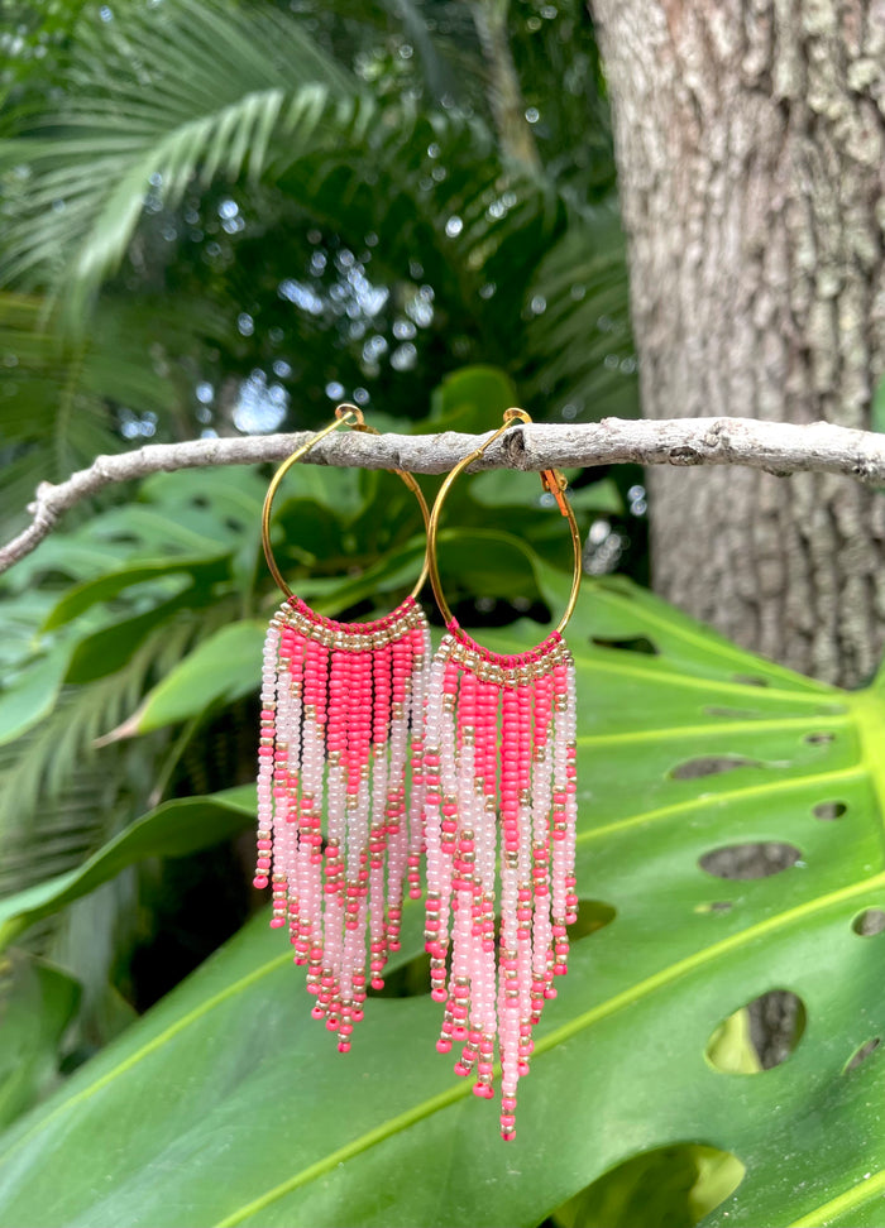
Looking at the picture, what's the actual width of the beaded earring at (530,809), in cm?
I'd put it at 2.2 centimetres.

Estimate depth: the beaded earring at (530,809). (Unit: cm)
Approximately 21.7 centimetres.

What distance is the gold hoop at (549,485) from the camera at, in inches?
8.4 inches.

